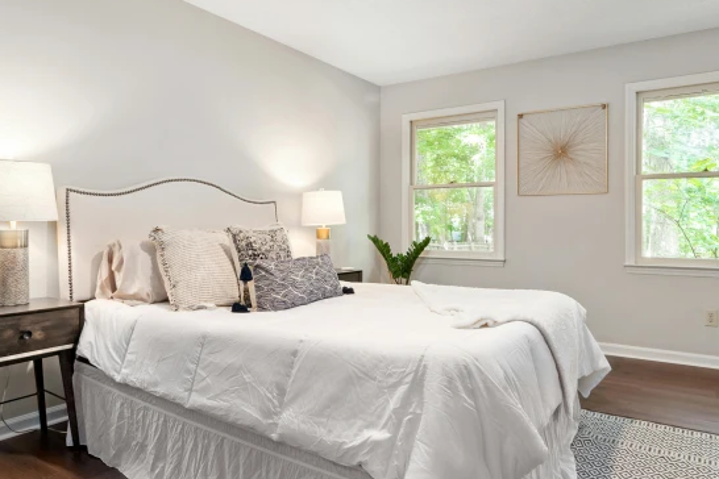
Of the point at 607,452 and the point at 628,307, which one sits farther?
the point at 628,307

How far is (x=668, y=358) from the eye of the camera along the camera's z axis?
13.4 feet

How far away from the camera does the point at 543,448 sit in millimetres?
1514

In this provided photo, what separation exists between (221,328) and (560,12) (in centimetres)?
313

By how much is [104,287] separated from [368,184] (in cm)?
309

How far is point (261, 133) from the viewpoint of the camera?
4099 mm

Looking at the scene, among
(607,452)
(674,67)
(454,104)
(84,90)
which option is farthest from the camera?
(454,104)

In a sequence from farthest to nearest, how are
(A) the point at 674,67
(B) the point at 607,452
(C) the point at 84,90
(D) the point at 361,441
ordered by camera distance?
1. (A) the point at 674,67
2. (C) the point at 84,90
3. (B) the point at 607,452
4. (D) the point at 361,441

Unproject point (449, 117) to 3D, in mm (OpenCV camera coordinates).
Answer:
(865, -1163, 5185)

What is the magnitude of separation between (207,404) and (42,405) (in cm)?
128

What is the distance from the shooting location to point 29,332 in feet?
7.41

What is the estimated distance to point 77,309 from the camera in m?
2.46

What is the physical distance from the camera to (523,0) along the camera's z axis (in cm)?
349

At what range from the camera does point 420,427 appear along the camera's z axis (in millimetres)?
1436

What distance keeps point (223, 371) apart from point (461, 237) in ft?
11.7

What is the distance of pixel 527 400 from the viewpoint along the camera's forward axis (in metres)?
1.72

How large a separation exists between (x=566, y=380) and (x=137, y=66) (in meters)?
2.93

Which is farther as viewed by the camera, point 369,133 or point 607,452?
point 369,133

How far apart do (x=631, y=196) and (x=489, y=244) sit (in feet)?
4.09

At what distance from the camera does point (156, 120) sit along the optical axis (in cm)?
335

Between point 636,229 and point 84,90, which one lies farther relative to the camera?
point 636,229

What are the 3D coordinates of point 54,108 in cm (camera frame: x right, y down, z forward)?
(-162, -69, 283)

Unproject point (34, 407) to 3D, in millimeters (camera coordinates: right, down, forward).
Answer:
(-1714, 888, 2749)
